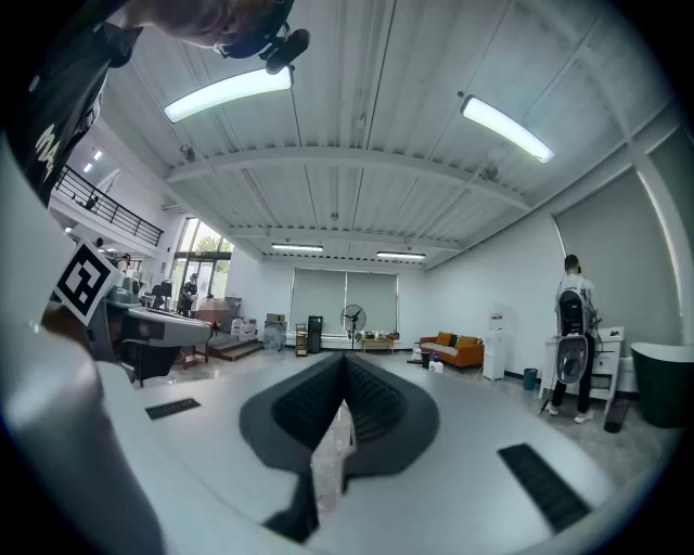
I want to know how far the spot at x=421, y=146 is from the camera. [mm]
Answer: Looks like 1400 mm.
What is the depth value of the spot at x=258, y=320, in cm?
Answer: Depth: 459.2 cm.
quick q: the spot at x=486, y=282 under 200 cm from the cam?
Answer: no
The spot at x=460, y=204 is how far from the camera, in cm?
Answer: Its depth is about 219.6 cm.
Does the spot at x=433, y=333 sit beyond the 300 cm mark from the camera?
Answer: yes
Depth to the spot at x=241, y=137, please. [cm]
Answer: It's about 126.7 cm away.
